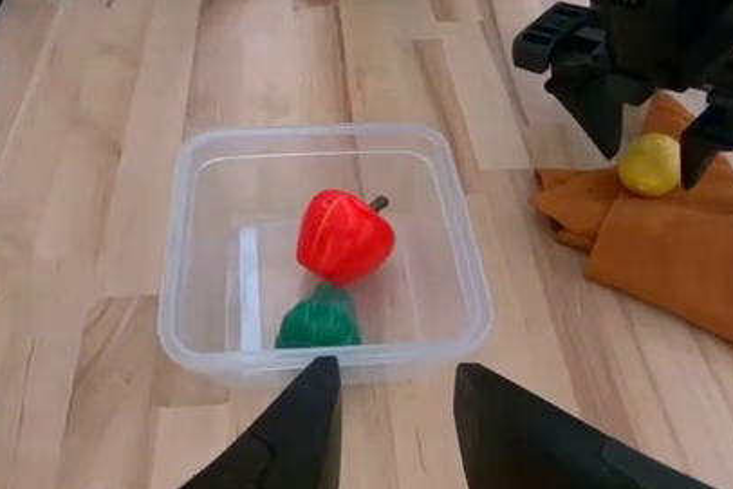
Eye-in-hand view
1. If the red pepper at [345, 230] were pushed sideways until it fit snugly against the lemon, which way would it travel in the photo, right or left? Return JSON.
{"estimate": "right"}
2. Suppose the lemon and a cup placed at the exact middle of the image trade positions. Which way does the lemon travel, left or right? Return JSON.
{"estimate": "left"}
